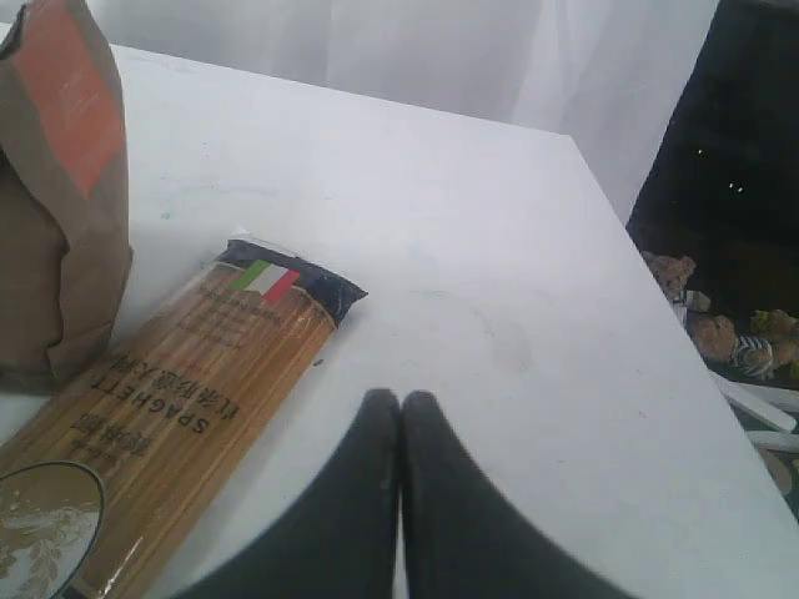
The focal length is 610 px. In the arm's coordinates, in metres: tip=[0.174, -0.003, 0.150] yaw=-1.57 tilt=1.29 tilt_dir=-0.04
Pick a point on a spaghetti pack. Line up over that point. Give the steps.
Spaghetti pack: pixel (176, 413)
Where the gripper would land: below the picture
Offset right in the picture ~ -0.074 m
Offset up in the picture ~ 0.102 m
Picture right, in the arm's axes = (cos(yaw), sin(yaw)) = (cos(-1.57), sin(-1.57)) = (0.001, -1.000)
Picture up, in the arm's axes = (-sin(yaw), cos(yaw)) = (1.000, 0.001)
Move = offset right * picture right + offset up * picture up = -0.074 * (0.001, -1.000) + 0.102 * (1.000, 0.001) = (0.102, 0.074) m
New position = tip + move = (0.174, -0.003) + (0.102, 0.074) = (0.276, 0.071) m
Length of the move = sqrt(0.102**2 + 0.074**2) = 0.126 m
Lined up before the move (within 0.02 m)? 0.126 >= 0.02, so no
